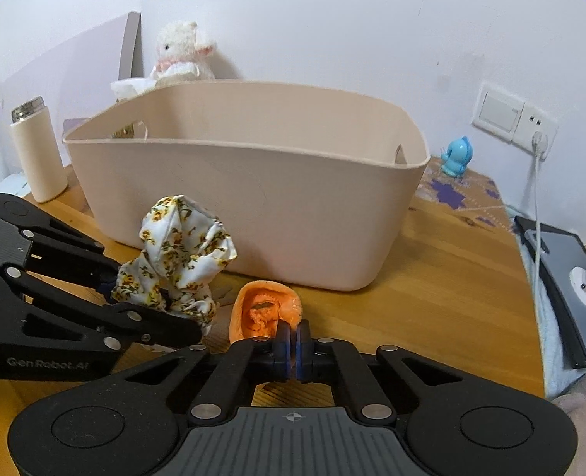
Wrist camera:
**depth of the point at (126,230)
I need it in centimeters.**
22.6

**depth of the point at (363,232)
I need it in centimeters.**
17.4

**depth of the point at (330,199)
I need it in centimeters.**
16.0

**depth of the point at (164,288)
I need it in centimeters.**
14.5

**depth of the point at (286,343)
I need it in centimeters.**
10.6

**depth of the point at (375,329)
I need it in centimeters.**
20.5

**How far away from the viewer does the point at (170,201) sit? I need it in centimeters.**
13.8

